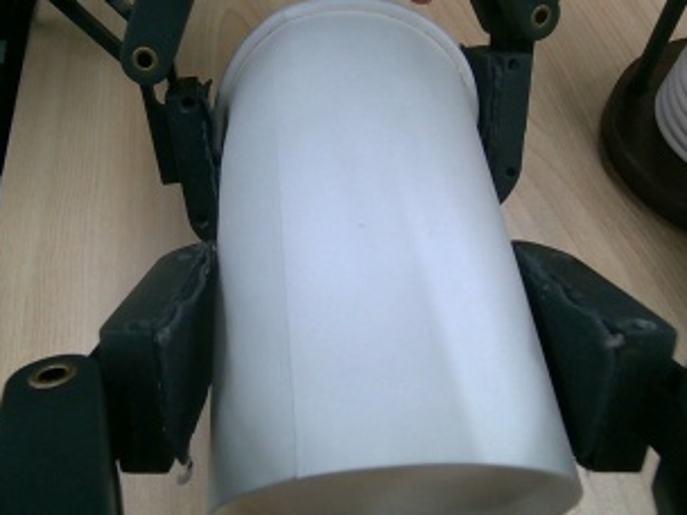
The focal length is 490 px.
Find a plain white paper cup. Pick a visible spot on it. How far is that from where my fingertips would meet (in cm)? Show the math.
Where the fingertips would meet: pixel (360, 279), depth: about 11.2 cm
Plain white paper cup: pixel (387, 423), depth: about 5.7 cm
Forward = object depth - fingertip depth = 5.7 - 11.2 = -5.5 cm
Right of the fingertips: about -0.1 cm
Down from the fingertips: about 1.4 cm
Distance = sqrt(forward^2 + right^2 + down^2) = sqrt((-5.5)^2 + (-0.1)^2 + 1.4^2) = 5.7 cm
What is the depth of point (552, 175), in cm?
20.5
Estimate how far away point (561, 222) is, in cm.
19.4
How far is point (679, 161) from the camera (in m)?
0.187
